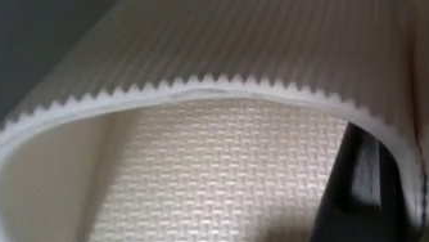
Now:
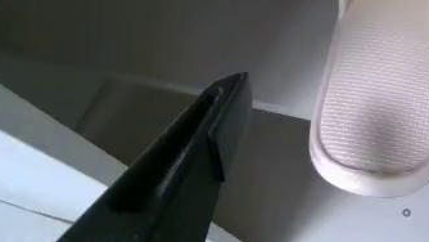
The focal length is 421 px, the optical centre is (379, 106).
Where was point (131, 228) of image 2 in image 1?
on the gripper
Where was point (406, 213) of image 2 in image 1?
out of view
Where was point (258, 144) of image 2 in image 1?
out of view
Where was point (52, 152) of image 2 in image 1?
out of view
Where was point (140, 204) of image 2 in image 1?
on the gripper
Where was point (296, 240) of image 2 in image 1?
out of view
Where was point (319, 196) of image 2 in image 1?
out of view
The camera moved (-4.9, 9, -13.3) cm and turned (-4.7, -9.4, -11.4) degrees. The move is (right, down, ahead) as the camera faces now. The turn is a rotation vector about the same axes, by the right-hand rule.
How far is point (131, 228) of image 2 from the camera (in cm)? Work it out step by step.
Match in image 1: it moves with the camera, so can't triangulate
Estimated depth ≈ 7.3 cm
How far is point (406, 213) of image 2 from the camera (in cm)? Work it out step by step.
Match in image 1: out of view, so can't triangulate
Estimated depth ≈ 42.3 cm
